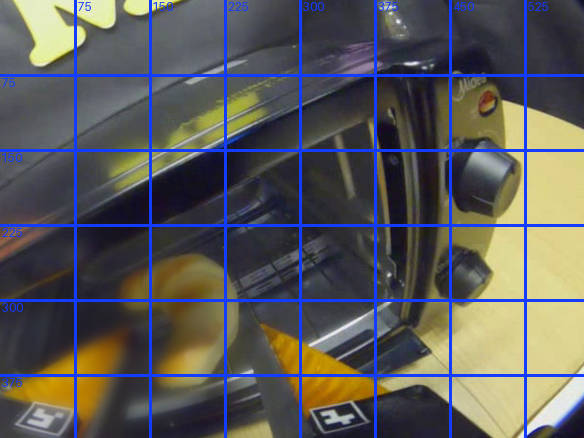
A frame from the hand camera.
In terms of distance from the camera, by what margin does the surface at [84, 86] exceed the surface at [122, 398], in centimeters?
Approximately 32.5cm

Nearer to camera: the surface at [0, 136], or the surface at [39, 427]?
The surface at [39, 427]

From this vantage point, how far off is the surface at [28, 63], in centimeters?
Approximately 33.2cm

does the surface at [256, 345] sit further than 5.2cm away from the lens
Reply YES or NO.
YES

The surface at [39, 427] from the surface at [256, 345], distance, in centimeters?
Approximately 9.8cm

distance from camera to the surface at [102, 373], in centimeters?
Approximately 8.5cm

